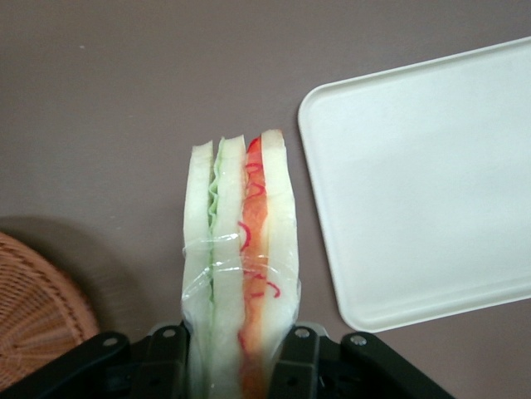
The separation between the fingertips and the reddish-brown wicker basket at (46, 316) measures 286 mm.
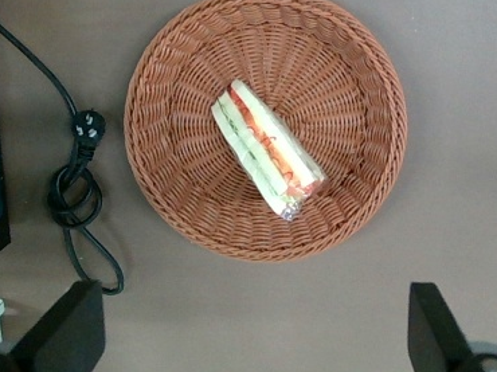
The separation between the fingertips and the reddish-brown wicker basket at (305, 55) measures 417 mm.
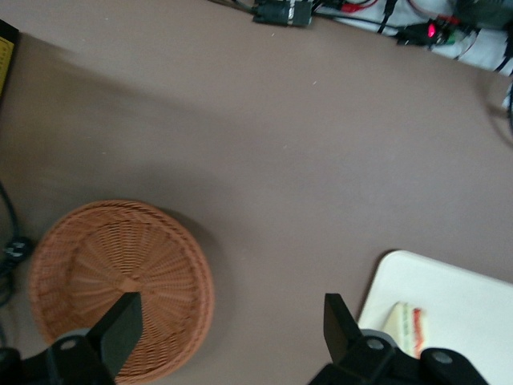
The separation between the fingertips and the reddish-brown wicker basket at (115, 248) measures 416 mm.
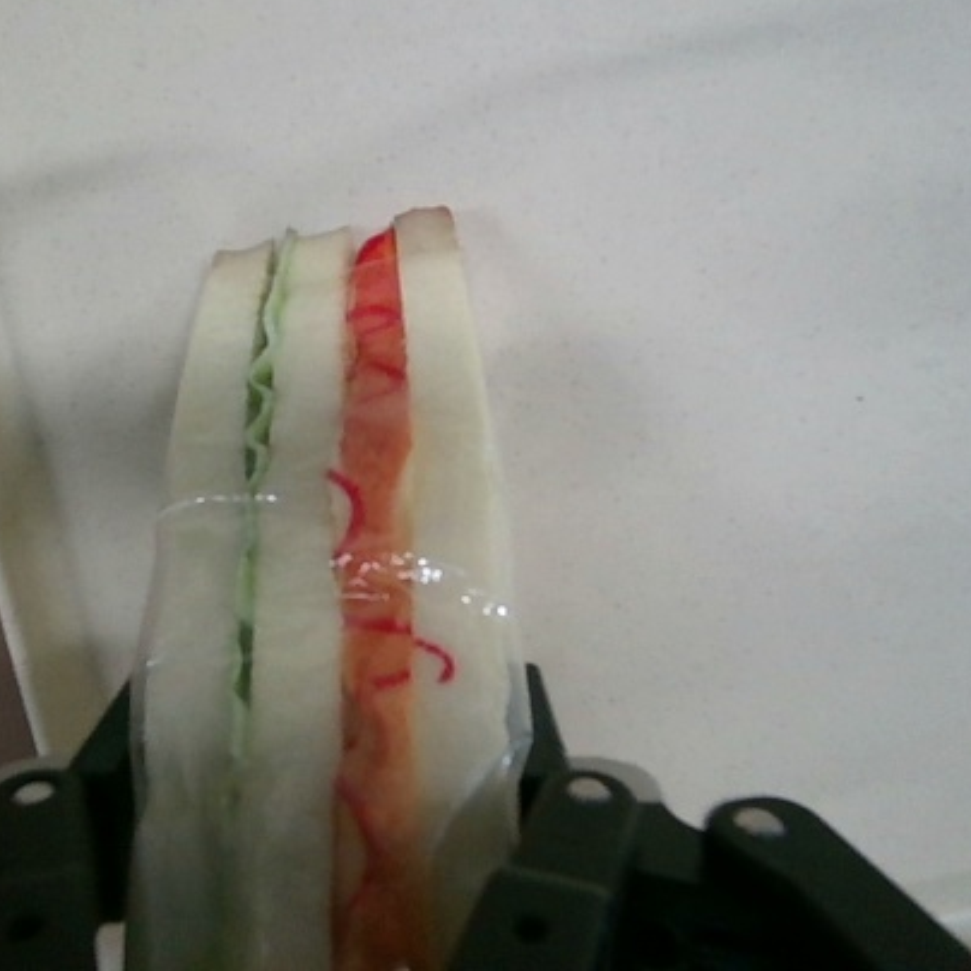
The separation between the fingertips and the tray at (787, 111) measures 138 mm.
